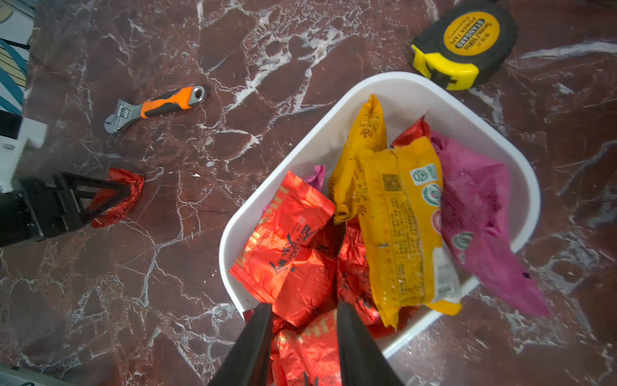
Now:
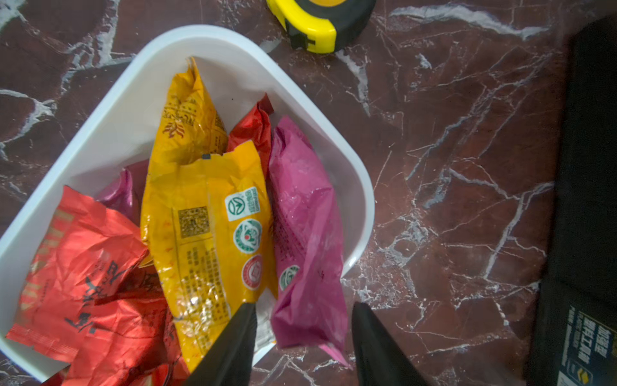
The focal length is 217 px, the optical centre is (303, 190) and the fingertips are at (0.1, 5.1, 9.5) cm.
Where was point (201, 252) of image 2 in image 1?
[399, 201]
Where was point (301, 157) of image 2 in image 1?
[464, 149]
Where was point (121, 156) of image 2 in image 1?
[311, 160]
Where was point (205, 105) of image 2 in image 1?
[382, 121]
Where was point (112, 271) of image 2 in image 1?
[305, 232]
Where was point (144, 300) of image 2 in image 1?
[326, 257]
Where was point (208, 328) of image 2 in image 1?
[404, 258]
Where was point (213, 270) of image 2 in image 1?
[409, 214]
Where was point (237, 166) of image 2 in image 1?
[414, 152]
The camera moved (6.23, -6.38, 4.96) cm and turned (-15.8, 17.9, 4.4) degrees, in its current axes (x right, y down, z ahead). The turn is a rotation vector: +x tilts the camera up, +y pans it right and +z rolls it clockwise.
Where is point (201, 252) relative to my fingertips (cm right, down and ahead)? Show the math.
Match in image 1: (399, 201)
Lens distortion: small
With the camera's turn undone = (399, 201) rotated by (15.8, -17.9, -4.4) degrees = (325, 137)
Shift in x = 325 - 201 = 124 px
Pixels from centre = 325 - 303 = 22 px
Depth = (focal length · move right - pixels from centre · move ahead) / shift = (217 · 6.23 - 22 · 4.96) / 124 = (1351.91 - 109.12) / 124 = 1242.79 / 124 = 10.0 cm
Right of the camera ≈ -4.7 cm
Down from the camera ≈ 2.7 cm
Offset = (right, down, depth) - fingertips = (-4.7, 2.7, 10.0) - (0.1, 5.1, 9.5) = (-4.8, -2.4, 0.5) cm
Would the fingertips close on that exact spot? no
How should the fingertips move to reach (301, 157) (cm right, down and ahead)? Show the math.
Match in image 1: (464, 149)
Lens distortion: small
With the camera's turn undone = (464, 149) rotated by (15.8, -17.9, -4.4) degrees = (380, 85)
Shift in x = 380 - 301 = 79 px
Pixels from centre = 380 - 303 = 77 px
Depth = (focal length · move right - pixels from centre · move ahead) / shift = (217 · 6.23 - 77 · 4.96) / 79 = (1351.91 - 381.92) / 79 = 969.99 / 79 = 12.3 cm
Right of the camera ≈ -0.1 cm
Down from the camera ≈ -1.7 cm
Offset = (right, down, depth) - fingertips = (-0.1, -1.7, 12.3) - (0.1, 5.1, 9.5) = (-0.2, -6.8, 2.8) cm
Would the fingertips close on that exact spot? no
